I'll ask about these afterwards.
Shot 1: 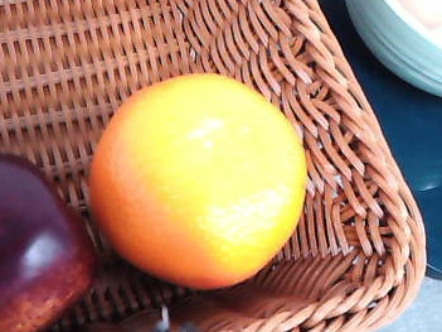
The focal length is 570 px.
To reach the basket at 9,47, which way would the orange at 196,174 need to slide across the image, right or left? Left
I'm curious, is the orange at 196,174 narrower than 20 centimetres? Yes
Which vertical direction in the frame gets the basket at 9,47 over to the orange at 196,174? Down
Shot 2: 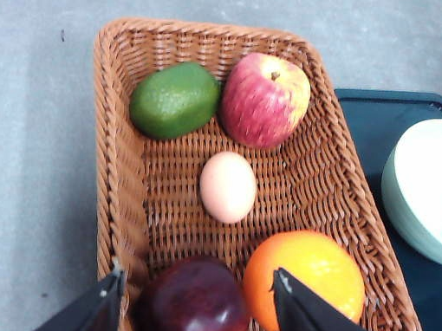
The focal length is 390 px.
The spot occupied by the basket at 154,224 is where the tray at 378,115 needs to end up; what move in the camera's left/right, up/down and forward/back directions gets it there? Left by 22.6 centimetres, down by 10.5 centimetres and back by 12.1 centimetres
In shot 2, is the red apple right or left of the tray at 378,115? Left
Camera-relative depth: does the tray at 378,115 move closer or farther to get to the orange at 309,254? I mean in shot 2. Closer
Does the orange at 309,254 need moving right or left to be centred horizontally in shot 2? Left
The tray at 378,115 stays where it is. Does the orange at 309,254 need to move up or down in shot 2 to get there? Up
